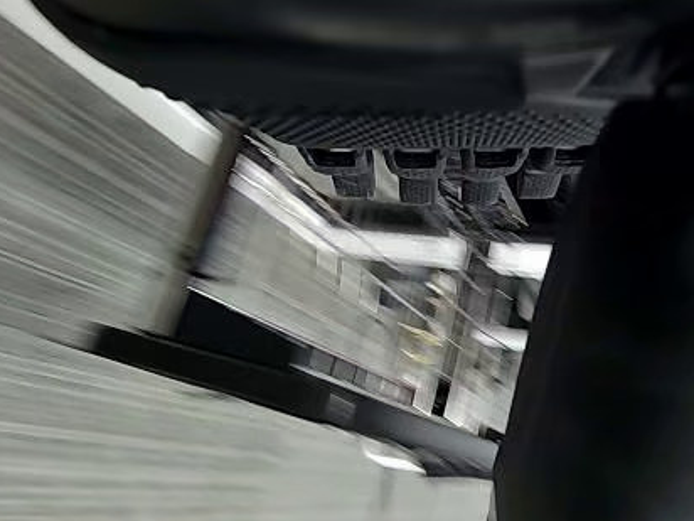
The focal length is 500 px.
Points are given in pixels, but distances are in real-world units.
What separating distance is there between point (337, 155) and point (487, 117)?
6.0 centimetres

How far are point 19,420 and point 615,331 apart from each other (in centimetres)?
86.3

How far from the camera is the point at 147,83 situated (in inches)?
2.69

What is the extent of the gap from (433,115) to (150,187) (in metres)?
0.872

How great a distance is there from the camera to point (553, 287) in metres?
0.059

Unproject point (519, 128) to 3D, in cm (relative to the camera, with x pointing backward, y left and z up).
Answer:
(-6.5, -2.3, 1.7)

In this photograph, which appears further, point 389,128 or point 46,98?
point 46,98

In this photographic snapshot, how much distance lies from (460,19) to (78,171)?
0.824 meters

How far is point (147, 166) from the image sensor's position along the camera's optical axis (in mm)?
860

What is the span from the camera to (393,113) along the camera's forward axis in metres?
0.062

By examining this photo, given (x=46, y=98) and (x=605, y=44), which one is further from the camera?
(x=46, y=98)

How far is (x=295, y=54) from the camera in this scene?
0.055 metres

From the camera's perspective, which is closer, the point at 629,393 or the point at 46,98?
the point at 629,393

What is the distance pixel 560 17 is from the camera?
0.045 metres

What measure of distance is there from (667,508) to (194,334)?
0.315m

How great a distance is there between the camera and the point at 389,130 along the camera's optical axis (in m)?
0.083

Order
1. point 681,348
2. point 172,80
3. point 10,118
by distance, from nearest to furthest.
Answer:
point 681,348 → point 172,80 → point 10,118

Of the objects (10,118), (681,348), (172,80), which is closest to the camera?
(681,348)

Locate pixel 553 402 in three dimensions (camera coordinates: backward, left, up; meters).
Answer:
(-0.056, -0.024, -0.017)

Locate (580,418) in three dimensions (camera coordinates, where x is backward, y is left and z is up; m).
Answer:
(-0.052, -0.026, -0.018)

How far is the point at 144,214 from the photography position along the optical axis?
865 mm

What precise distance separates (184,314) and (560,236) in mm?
311

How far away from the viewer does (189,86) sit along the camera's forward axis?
0.215 ft
